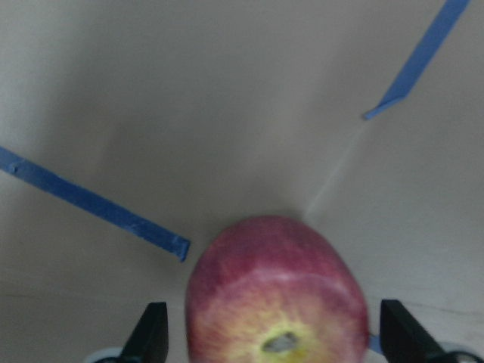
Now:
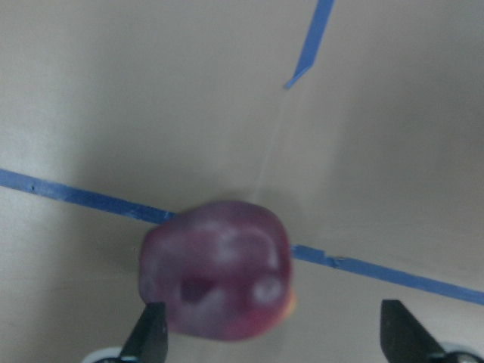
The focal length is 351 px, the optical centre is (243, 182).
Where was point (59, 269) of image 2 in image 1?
[29, 273]
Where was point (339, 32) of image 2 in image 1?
[452, 64]
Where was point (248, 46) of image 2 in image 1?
[332, 53]
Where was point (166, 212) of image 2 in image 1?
[176, 235]
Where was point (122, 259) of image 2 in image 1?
[108, 278]
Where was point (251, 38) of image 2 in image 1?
[338, 44]
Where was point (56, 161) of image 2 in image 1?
[52, 143]
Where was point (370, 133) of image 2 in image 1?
[450, 197]
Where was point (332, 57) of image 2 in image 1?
[433, 93]
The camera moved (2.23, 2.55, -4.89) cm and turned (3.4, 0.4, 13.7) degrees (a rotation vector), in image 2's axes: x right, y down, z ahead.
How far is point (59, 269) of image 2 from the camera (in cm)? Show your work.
Match in image 1: (29, 273)
Lens distortion: small
With the camera's turn undone = (29, 273) rotated by (-3.4, -0.4, -13.7) degrees = (52, 346)
Shift in y = 346 - 269 = 77 px
Pixels from centre = 346 - 182 = 164 px
Depth = (focal length · move down - pixels from centre · move ahead) / shift = (351 · 2.55 - 164 · (-4.89)) / 77 = (895.05 - (-801.96)) / 77 = 1697.01 / 77 = 22.0 cm
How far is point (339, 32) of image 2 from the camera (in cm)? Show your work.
Match in image 1: (452, 64)
Lens distortion: small
With the camera's turn undone = (452, 64) rotated by (-3.4, -0.4, -13.7) degrees = (414, 43)
Shift in x = 414 - 339 = 75 px
Pixels from centre = 414 - 243 = 171 px
Depth = (focal length · move right - pixels from centre · move ahead) / shift = (351 · 2.23 - 171 · (-4.89)) / 75 = (782.73 - (-836.19)) / 75 = 1618.92 / 75 = 21.6 cm
